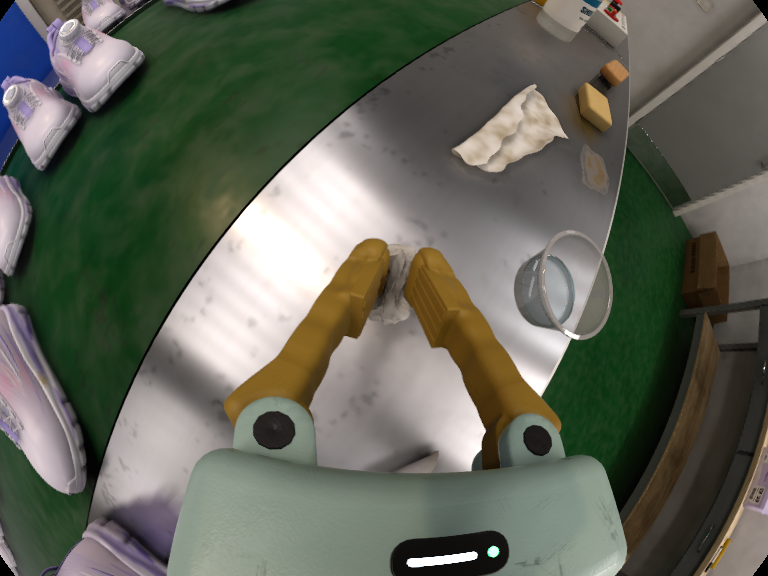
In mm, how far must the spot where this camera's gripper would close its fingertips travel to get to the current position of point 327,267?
55

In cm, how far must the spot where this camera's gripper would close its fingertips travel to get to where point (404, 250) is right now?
1.3

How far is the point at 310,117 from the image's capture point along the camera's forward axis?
0.19 m

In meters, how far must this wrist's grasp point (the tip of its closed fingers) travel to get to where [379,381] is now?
0.07

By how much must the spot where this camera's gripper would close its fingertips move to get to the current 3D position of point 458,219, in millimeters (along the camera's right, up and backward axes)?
(45, 38, -51)

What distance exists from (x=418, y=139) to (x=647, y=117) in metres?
2.14

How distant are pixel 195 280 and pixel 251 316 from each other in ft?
0.16

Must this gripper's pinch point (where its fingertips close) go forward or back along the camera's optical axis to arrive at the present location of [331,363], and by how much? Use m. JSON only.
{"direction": "forward", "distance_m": 0.028}

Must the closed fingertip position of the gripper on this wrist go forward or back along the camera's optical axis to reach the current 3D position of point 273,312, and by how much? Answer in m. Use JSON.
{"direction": "forward", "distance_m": 0.028}

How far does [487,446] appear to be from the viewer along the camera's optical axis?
6.8 centimetres

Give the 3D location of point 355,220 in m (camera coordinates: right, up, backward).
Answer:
(-0.018, 0.043, -0.178)

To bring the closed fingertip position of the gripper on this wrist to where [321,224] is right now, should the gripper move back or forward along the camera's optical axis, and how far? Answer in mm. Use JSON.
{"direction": "forward", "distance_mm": 39}

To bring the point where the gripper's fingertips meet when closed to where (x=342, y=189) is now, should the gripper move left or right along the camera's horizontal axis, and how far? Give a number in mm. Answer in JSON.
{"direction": "left", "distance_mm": 34}

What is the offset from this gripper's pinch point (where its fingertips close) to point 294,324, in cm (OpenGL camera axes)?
(-6.1, -3.1, -2.9)

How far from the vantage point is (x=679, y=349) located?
1.17 m

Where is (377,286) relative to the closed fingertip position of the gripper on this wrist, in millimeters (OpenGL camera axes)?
(-9, -8, 13)

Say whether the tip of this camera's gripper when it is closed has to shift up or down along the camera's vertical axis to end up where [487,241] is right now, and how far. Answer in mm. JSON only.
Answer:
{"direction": "up", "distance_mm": 24}

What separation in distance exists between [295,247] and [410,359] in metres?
0.10

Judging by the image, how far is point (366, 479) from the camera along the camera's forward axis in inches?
1.51

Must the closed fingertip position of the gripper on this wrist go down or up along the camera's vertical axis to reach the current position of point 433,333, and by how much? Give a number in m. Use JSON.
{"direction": "down", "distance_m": 0.027}
